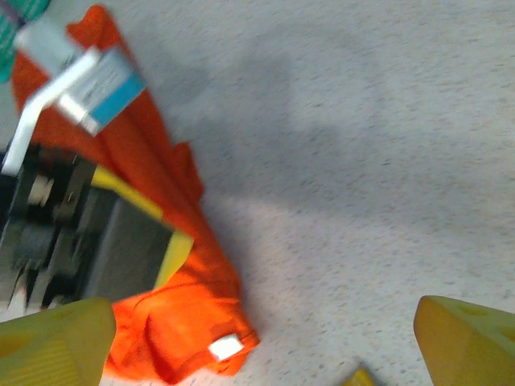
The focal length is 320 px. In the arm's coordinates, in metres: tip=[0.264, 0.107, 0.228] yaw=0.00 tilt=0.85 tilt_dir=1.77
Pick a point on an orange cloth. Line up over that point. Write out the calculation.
Orange cloth: at (169, 325)
Spot straight below the gripper: (313, 315)
Offset right in the image ~ -0.130 m
Offset up in the image ~ -0.008 m
Image right, in the arm's axes = (cos(yaw), sin(yaw)) = (cos(0.00), sin(0.00)) = (1.000, 0.000)
Image up, in the arm's axes = (-sin(yaw), cos(yaw)) = (0.000, 1.000)
Move = offset right * image right + offset up * image up = -0.130 * (1.000, 0.000) + (-0.008) * (0.000, 1.000) = (-0.130, -0.008) m
Target = tip + move = (0.264, 0.107) + (-0.130, -0.008) = (0.134, 0.099) m
Distance to move = sqrt((-0.130)**2 + (-0.008)**2) = 0.130 m
Already lined up (within 0.02 m)? 0.130 >= 0.02, so no
